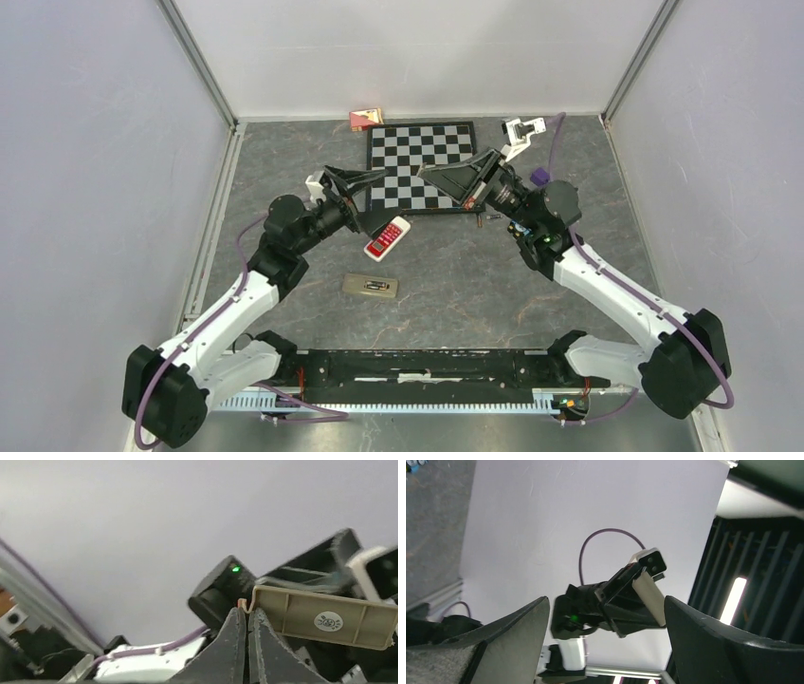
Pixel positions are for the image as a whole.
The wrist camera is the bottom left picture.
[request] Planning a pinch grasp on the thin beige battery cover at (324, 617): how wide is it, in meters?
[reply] That'd be about 0.018 meters.
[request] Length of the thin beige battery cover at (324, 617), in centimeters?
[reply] I'd say 5.6 centimeters.
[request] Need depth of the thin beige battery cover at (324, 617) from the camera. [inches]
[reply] Roughly 5.5 inches.
